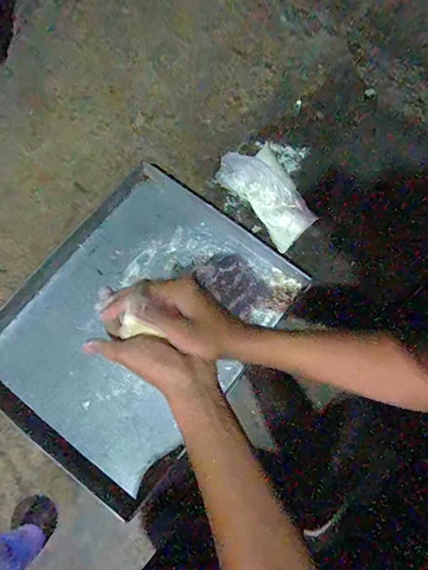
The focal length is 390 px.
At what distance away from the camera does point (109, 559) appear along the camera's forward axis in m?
0.632

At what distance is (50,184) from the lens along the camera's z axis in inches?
33.41

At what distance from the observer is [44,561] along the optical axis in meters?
0.614

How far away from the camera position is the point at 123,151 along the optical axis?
0.878 meters

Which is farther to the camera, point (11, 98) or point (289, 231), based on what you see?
point (11, 98)

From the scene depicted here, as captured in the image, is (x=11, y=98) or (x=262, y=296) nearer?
(x=262, y=296)

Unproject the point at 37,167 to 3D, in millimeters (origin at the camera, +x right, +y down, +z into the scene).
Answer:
(-370, -245, 856)

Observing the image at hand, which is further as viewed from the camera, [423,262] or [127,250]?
[127,250]

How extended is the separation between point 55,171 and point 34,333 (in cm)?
35.2

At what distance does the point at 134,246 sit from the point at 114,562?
1.858 ft

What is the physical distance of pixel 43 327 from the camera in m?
0.737

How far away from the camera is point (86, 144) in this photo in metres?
0.875

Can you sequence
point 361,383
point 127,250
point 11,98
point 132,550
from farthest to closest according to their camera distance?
1. point 11,98
2. point 127,250
3. point 132,550
4. point 361,383

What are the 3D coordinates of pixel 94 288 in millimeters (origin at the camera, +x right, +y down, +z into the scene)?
(-226, 8, 758)

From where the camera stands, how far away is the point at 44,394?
2.281 ft

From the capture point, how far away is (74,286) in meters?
0.761

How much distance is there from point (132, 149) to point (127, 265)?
0.275 meters

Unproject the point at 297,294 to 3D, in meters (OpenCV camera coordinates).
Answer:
(0.157, 0.019, 0.734)

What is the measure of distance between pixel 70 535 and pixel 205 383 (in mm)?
471

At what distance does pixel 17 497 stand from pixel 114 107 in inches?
31.46

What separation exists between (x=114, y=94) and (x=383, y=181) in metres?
0.609

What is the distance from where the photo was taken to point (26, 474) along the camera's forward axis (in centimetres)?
67.2

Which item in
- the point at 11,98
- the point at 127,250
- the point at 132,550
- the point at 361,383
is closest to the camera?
the point at 361,383
